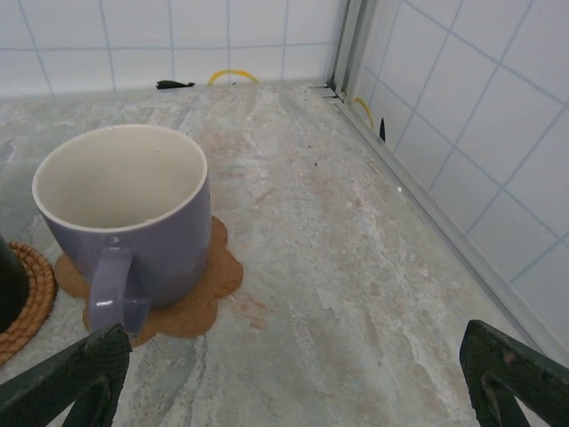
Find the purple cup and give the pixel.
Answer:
[124,222]

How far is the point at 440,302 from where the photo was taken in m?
0.26

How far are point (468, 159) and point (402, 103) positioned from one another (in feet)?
0.41

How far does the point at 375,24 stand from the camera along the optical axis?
1.497 ft

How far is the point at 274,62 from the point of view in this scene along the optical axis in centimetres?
49.5

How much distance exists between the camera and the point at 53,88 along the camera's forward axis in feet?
1.37

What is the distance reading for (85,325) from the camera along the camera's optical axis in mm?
214

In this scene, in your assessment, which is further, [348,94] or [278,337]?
[348,94]

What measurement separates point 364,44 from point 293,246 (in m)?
0.35

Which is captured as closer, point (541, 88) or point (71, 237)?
point (71, 237)

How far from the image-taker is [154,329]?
0.22 metres

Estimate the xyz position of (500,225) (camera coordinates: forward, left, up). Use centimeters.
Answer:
(33.2, -20.5, -1.1)

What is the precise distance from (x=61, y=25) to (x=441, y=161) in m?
0.45

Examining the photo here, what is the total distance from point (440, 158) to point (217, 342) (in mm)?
313

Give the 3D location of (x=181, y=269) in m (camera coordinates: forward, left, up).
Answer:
(0.203, 0.062, -0.033)

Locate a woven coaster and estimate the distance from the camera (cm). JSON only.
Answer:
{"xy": [41, 288], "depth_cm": 22.5}

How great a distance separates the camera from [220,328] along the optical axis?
226 millimetres

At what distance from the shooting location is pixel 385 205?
327 mm

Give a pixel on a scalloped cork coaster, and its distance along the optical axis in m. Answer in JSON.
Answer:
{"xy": [209, 285], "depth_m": 0.240}
